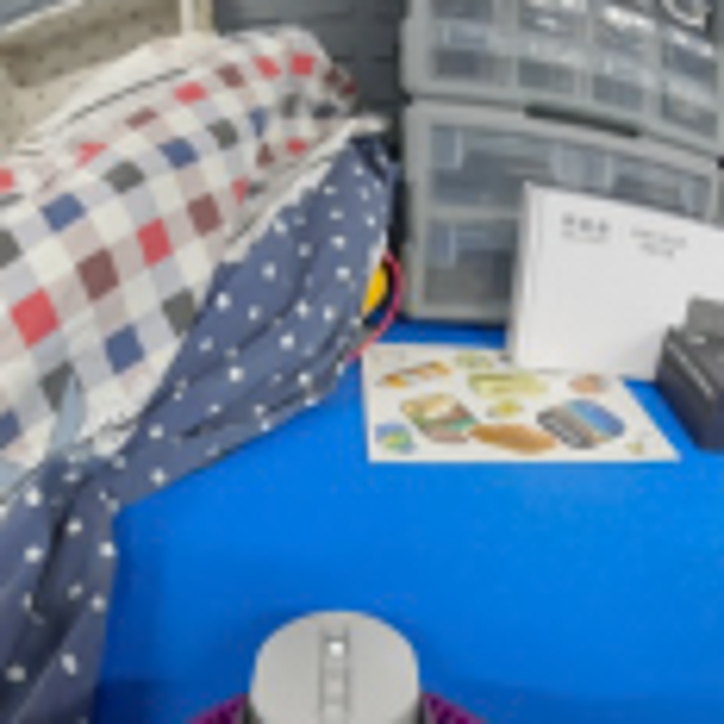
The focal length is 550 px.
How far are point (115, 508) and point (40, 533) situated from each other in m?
0.056

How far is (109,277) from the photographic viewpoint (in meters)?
0.236

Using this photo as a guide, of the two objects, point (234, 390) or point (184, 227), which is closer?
point (184, 227)

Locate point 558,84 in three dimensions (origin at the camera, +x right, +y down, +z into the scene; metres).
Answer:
(0.154, -0.230, 0.370)

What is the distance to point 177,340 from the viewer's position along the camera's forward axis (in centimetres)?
27.1

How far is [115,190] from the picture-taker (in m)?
0.240

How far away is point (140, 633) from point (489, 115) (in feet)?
1.344

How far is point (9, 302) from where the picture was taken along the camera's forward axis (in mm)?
204

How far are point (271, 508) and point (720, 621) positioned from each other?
24.3cm

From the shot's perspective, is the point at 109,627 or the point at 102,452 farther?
the point at 102,452

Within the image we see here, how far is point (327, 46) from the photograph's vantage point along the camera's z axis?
497mm

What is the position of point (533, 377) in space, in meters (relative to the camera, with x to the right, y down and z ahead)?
(0.130, 0.007, 0.401)

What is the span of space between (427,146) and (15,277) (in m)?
0.303

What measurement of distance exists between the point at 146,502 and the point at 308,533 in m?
0.095

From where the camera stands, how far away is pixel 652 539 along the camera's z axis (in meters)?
0.256

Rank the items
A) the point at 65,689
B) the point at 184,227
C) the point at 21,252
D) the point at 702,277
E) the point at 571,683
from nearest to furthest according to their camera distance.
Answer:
the point at 65,689 < the point at 571,683 < the point at 21,252 < the point at 184,227 < the point at 702,277

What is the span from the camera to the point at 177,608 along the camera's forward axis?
8.41 inches

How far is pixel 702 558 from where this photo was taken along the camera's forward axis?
9.55 inches

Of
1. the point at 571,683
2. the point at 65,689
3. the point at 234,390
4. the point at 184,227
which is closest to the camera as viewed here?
the point at 65,689

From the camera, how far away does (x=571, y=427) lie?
34.4cm

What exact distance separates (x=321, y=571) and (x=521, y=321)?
0.243m

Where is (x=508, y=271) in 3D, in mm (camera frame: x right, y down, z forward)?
(121, -79, 442)
